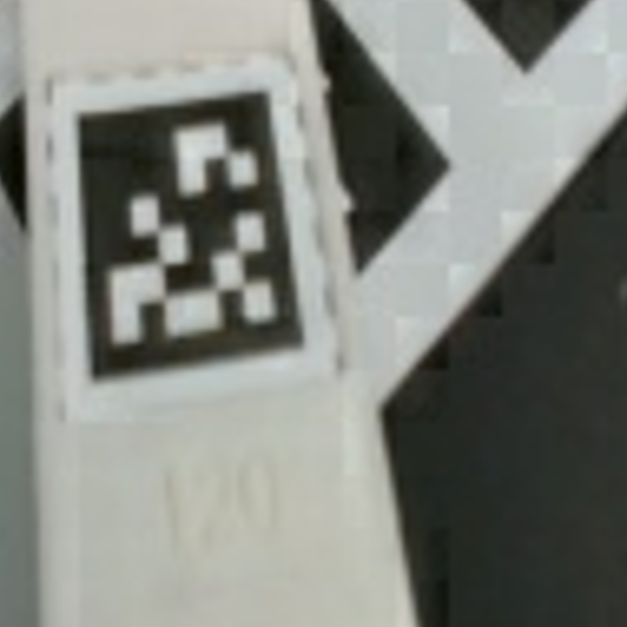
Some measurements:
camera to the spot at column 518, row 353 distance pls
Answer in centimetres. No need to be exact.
13 centimetres
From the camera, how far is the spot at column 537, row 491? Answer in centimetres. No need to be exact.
13 centimetres
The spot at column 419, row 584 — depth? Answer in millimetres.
121 millimetres
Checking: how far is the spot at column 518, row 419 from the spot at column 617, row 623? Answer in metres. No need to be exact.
0.02 metres
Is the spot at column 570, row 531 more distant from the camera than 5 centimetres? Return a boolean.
True
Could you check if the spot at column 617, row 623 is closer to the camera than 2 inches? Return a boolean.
False
